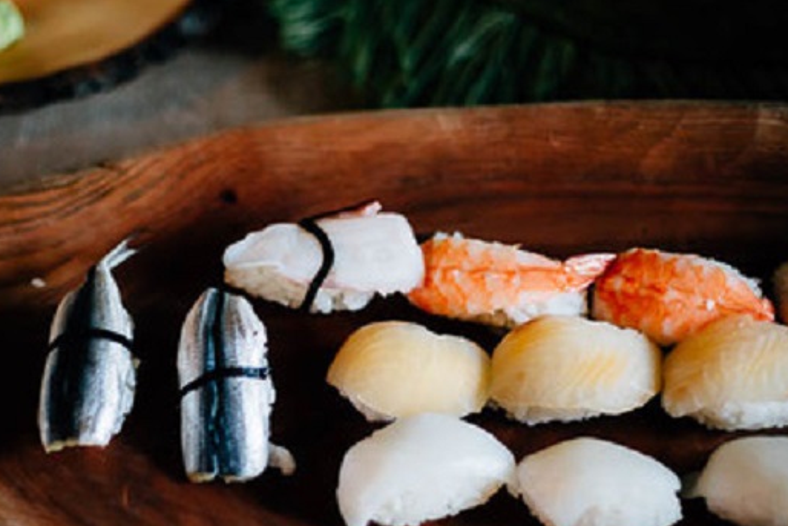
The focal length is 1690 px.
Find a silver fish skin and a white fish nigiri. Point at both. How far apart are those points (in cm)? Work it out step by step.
Silver fish skin: at (89, 362), depth ≈ 50.7 cm
White fish nigiri: at (328, 259), depth ≈ 53.5 cm
Gap across the image ≈ 8.0 cm
Depth gap = 53.5 − 50.7 = 2.8 cm
Straight-line distance = √(gap across the image² + depth gap²) = √(8.0² + 2.8²) = 8.5 cm
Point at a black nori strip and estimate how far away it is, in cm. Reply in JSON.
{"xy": [325, 259], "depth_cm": 53.6}
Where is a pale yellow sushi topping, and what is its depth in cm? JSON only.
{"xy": [574, 370], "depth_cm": 50.5}
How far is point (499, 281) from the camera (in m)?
0.533
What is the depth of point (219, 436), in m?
0.496
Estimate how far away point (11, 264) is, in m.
0.555
